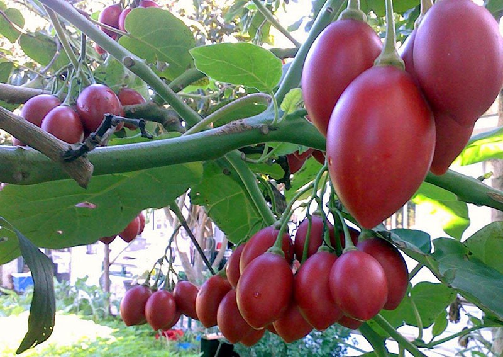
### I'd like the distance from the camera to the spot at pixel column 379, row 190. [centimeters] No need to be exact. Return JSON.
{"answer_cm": 53}

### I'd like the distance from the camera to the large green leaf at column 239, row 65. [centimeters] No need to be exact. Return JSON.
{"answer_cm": 76}

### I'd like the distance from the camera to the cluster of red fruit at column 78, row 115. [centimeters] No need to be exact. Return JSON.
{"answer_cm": 91}

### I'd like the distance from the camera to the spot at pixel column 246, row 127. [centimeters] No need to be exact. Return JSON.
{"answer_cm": 71}

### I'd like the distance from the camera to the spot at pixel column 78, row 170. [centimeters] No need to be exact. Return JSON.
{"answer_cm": 61}

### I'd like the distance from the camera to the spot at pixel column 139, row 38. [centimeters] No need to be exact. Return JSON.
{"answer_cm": 105}

